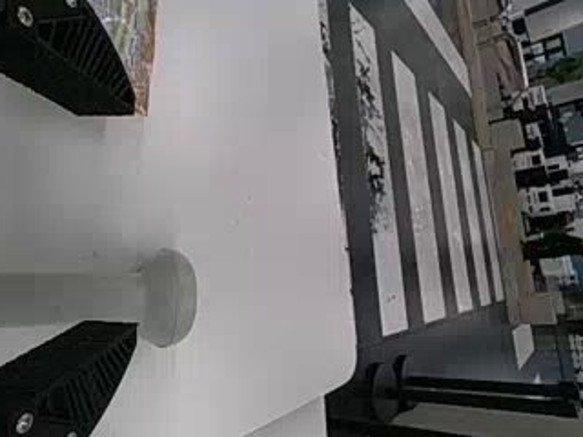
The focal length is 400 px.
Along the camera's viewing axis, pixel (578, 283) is 12.5 m out.
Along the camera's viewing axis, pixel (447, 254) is 3.7 m out.
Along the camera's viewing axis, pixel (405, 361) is 2.5 m out.
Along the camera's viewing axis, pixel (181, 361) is 0.3 m out.
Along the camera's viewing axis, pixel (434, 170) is 3.8 m out.
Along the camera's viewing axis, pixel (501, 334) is 5.1 m out.
